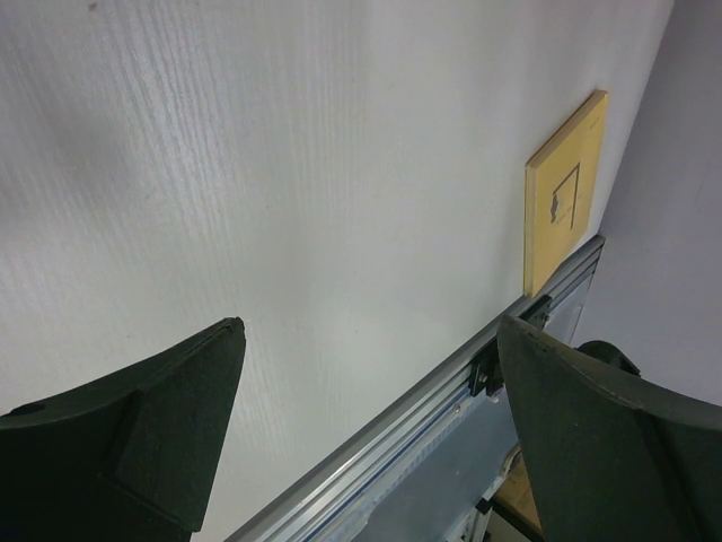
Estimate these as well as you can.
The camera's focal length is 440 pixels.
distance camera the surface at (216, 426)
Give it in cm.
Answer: 12.3
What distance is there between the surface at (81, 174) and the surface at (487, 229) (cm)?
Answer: 35.5
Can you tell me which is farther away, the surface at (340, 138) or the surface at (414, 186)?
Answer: surface at (414, 186)
